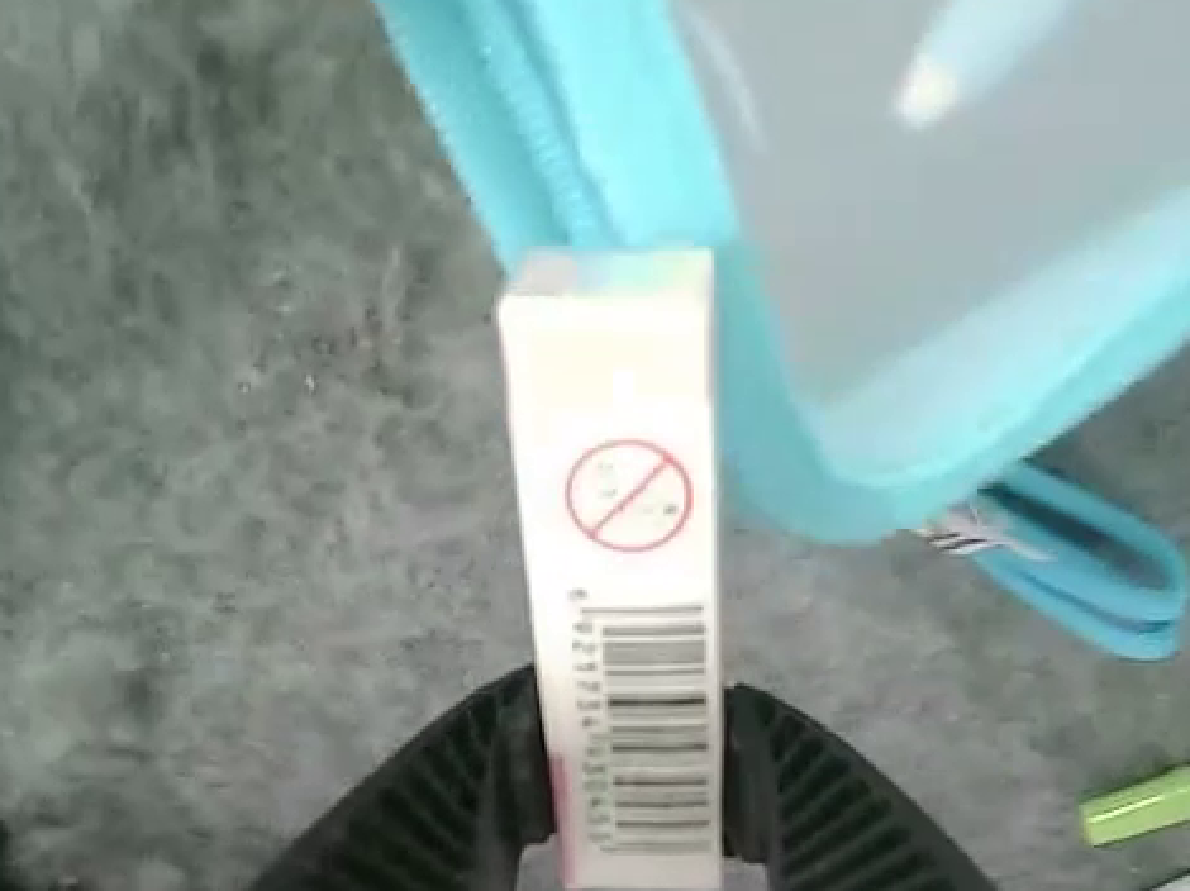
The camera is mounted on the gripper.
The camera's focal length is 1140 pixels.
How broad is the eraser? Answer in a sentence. Width-wise, the eraser comes in at 0.7 inches.
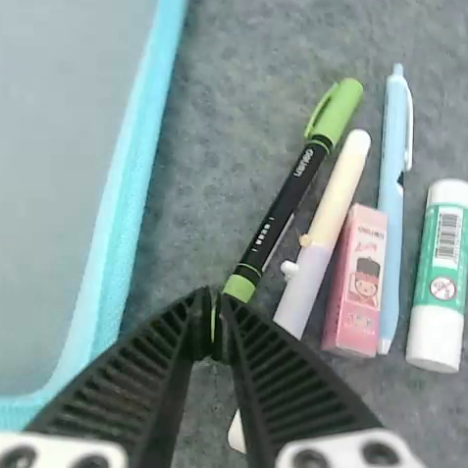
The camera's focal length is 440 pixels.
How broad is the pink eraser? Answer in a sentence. Width-wise, the pink eraser comes in at 0.7 inches.
